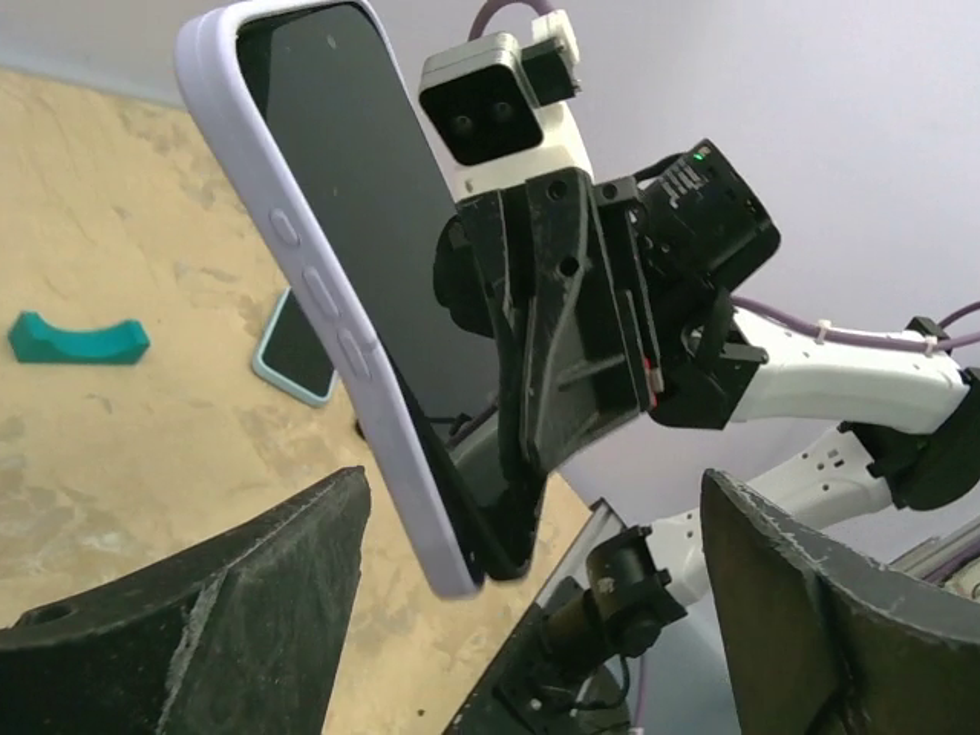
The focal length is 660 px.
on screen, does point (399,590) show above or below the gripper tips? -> In the photo, point (399,590) is below the gripper tips.
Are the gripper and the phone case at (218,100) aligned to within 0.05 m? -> No
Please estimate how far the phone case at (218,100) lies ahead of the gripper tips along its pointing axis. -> Close to 0.03 m.
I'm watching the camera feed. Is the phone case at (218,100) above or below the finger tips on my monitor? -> In the image, the phone case at (218,100) is above the finger tips.
